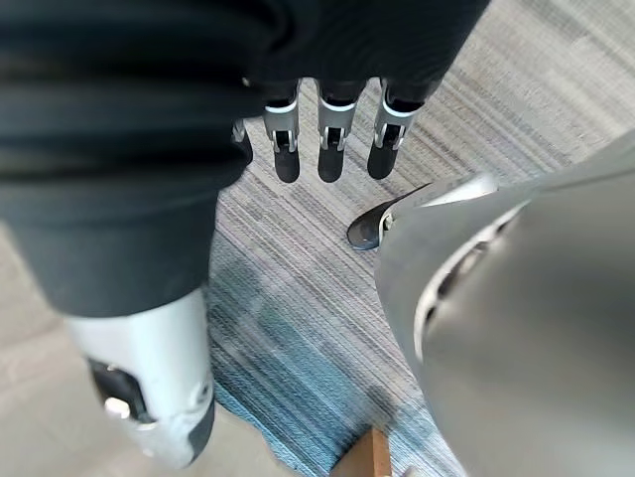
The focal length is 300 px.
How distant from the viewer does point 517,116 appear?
0.509 metres

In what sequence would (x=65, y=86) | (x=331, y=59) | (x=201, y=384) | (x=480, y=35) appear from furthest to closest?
1. (x=480, y=35)
2. (x=201, y=384)
3. (x=331, y=59)
4. (x=65, y=86)

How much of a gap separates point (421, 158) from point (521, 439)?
1.642ft

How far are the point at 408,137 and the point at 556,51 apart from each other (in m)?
0.284

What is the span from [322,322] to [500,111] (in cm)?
48.1

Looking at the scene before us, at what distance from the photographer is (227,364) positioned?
0.586 metres

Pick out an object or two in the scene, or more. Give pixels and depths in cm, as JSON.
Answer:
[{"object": "floor", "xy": [297, 258], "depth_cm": 56.4}]

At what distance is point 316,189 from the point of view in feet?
1.818

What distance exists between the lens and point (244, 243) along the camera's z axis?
57.8 cm

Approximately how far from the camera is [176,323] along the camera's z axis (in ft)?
0.243

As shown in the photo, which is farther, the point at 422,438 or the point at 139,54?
the point at 422,438

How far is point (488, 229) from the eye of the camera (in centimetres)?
13.6

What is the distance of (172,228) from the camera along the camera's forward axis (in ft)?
0.199

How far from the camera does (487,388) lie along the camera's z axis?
0.112 meters

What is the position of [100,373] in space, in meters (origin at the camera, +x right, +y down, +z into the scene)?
(-0.053, 0.031, 0.076)

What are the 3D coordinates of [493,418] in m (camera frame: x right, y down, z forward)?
(0.066, 0.061, 0.108)

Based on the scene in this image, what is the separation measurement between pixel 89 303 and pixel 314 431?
59.9 cm
